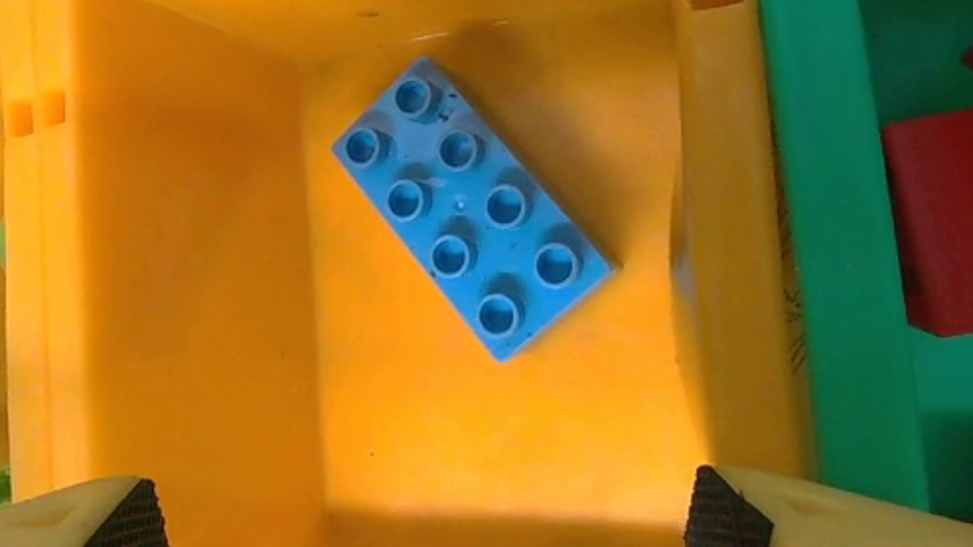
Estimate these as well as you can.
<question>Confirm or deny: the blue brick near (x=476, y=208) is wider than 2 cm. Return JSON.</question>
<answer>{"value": true}</answer>
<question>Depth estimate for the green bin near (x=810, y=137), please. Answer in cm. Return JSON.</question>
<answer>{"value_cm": 9.1}</answer>
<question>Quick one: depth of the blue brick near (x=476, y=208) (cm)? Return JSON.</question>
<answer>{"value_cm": 16.8}</answer>
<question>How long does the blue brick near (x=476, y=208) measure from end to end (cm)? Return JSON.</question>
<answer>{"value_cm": 6.4}</answer>
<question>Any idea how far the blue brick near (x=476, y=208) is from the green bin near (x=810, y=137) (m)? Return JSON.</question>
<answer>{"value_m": 0.085}</answer>
